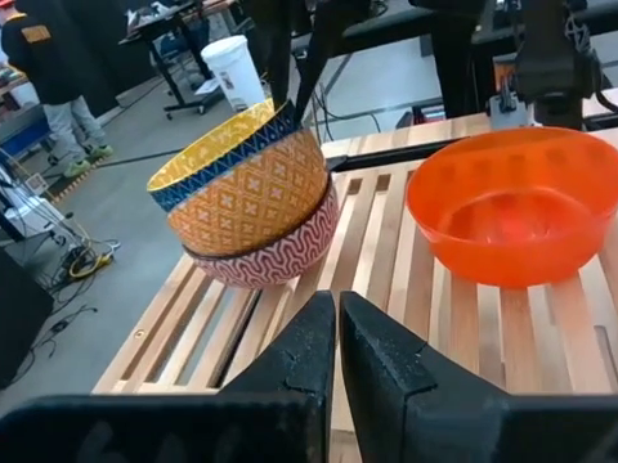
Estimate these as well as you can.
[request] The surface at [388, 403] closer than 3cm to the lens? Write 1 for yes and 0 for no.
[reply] 0
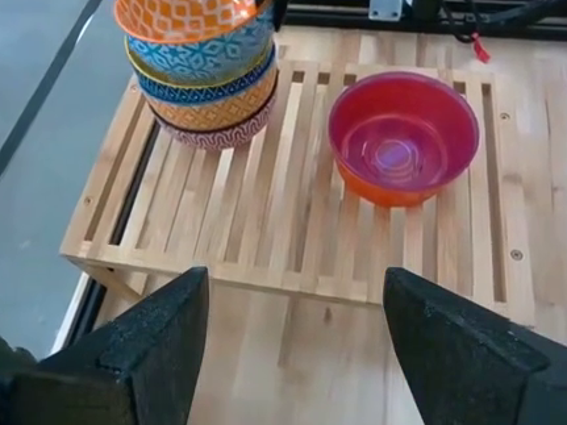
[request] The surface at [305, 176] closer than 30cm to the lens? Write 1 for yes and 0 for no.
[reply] 0
